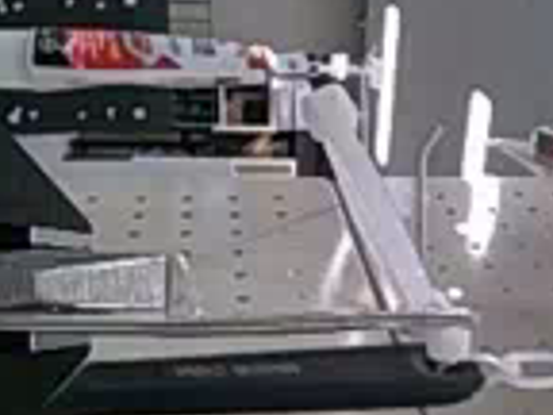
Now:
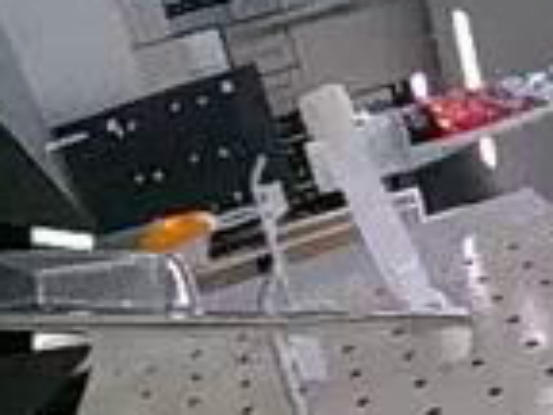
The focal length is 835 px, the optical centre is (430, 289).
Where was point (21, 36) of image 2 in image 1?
out of view
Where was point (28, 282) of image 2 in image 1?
on the gripper
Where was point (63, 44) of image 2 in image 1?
out of view
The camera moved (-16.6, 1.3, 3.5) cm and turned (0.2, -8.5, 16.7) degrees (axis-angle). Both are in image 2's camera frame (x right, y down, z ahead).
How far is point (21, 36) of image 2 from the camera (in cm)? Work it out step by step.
Same point in image 1: out of view, so can't triangulate
Depth by eye ≈ 408.9 cm
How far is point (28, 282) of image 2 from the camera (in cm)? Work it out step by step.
Same point in image 1: it moves with the camera, so can't triangulate
Depth by eye ≈ 12.2 cm
